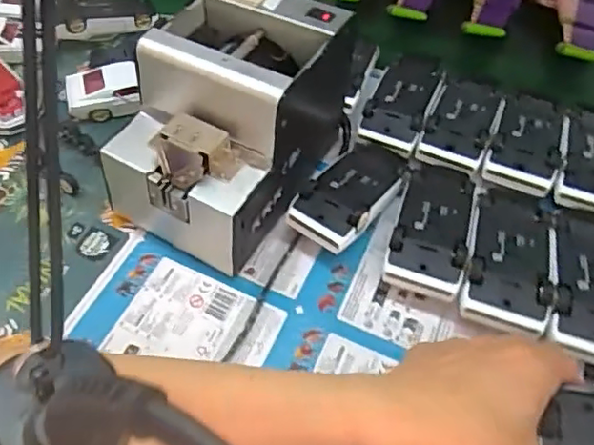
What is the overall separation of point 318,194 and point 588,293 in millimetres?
192

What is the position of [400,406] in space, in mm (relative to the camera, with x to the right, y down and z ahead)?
(48, 90, 325)

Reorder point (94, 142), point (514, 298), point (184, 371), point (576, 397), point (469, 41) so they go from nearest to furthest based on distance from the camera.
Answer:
point (184, 371) < point (576, 397) < point (514, 298) < point (94, 142) < point (469, 41)

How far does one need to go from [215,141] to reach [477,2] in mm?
427

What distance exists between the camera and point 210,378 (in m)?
0.324

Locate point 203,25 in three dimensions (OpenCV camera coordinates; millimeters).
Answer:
(-80, -167, 482)

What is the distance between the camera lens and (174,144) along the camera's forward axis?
1.394 ft

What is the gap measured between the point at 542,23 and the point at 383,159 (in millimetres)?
340

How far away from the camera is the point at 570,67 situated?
2.334ft

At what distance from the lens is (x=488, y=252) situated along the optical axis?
463mm

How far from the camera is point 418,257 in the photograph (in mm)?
456

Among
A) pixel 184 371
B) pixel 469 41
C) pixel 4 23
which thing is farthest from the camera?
pixel 469 41

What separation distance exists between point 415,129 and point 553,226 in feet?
0.432

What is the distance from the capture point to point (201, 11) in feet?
1.549

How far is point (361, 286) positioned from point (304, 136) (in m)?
0.156

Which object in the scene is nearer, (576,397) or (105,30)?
(576,397)

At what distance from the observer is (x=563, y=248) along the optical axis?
0.476 metres

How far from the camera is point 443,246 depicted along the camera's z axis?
46.2cm

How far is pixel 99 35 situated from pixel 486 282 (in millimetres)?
477

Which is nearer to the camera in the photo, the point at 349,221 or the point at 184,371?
the point at 184,371

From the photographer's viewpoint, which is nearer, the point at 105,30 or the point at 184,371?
the point at 184,371

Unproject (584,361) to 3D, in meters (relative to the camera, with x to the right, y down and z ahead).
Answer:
(0.181, 0.087, 0.442)

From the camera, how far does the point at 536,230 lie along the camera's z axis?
0.493m
